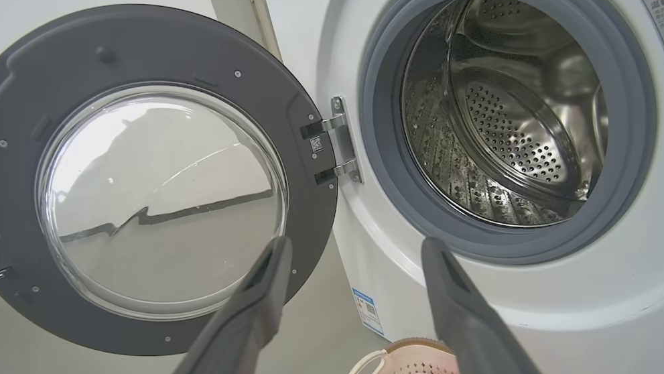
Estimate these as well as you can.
<question>Point (223, 206) and point (106, 199): distance? In cm, please.</question>
<answer>My estimate is 12.6 cm.</answer>
<question>Which object has the greater depth, point (223, 206) or point (463, 107)?</question>
<answer>Point (463, 107), by depth.</answer>
<question>What's the distance from my viewpoint to point (306, 122)? In cm, please.</question>
<answer>That's 46.9 cm.</answer>
<question>How far would I have to move to get from point (267, 276) to point (306, 122) in a straight line? In cm, please.</question>
<answer>Around 40.1 cm.</answer>
<question>Which of these two is further from the camera: point (267, 276), point (252, 130)?</question>
<answer>Point (252, 130) sits farther back.</answer>
